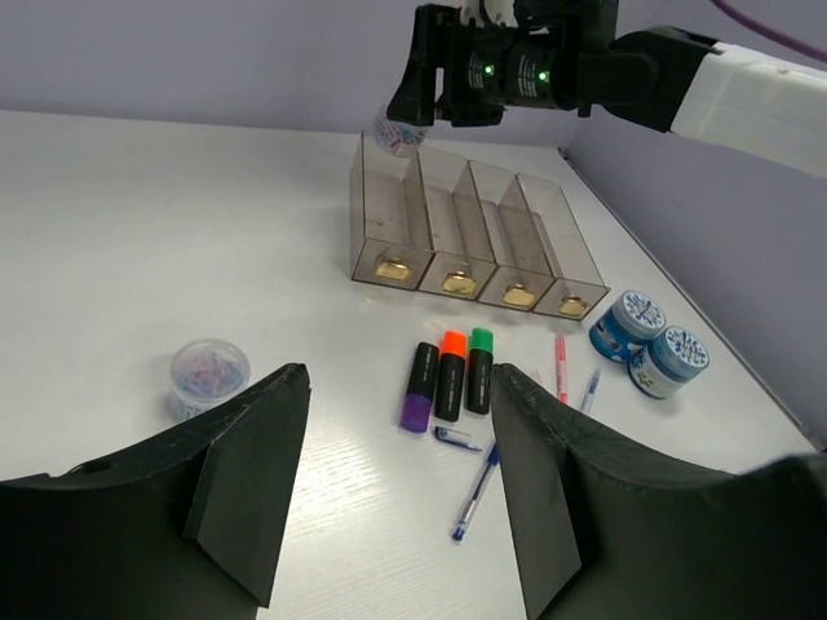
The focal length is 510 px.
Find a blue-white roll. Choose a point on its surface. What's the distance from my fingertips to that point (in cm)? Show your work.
Where the fingertips would meet: at (396, 372), depth ≈ 14.9 cm
Blue-white roll: at (676, 355), depth ≈ 57.7 cm
Ahead = object depth − fingertip depth = 57.7 − 14.9 = 42.8 cm
Right of the fingertips ≈ 30.4 cm
Down from the fingertips ≈ 2.8 cm
Total distance = √(ahead² + right² + down²) = √(42.8² + 30.4² + 2.8²) = 52.6 cm
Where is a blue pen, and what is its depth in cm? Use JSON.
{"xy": [467, 516], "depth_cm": 43.1}
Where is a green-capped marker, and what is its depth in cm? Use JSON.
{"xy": [481, 358], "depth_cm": 53.9}
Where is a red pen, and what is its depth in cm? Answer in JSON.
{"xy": [561, 336], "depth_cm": 63.3}
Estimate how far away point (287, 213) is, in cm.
60.1
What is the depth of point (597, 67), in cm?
35.0
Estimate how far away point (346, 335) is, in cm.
51.6
